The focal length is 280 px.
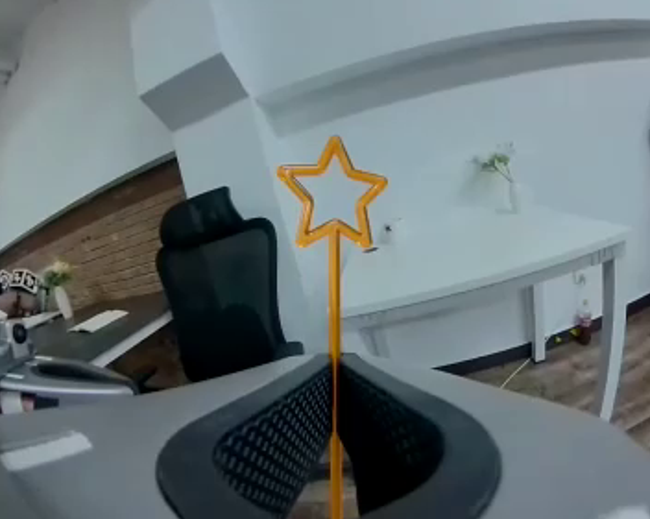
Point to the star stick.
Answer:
[335,361]

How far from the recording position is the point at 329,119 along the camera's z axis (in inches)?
43.57

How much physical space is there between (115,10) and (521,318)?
2.79 meters

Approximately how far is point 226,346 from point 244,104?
0.93m

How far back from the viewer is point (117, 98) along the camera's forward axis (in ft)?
3.76

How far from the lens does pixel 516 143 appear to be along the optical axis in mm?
967

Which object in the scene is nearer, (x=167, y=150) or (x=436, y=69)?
(x=436, y=69)

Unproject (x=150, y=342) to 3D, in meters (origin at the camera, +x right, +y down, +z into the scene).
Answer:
(-1.072, 0.536, 1.573)

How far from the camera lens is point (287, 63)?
0.93m

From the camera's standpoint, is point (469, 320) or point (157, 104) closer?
point (157, 104)

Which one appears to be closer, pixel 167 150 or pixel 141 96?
pixel 141 96

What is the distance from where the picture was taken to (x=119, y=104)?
1153 mm

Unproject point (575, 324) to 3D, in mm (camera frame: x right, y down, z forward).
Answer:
(1235, 364, 1108)

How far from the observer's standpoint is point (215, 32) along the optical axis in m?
0.78

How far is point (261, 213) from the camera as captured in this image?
107.1cm

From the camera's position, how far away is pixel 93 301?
5.640ft

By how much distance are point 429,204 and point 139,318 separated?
4.521 ft

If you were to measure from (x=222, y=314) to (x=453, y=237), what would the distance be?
87.5cm
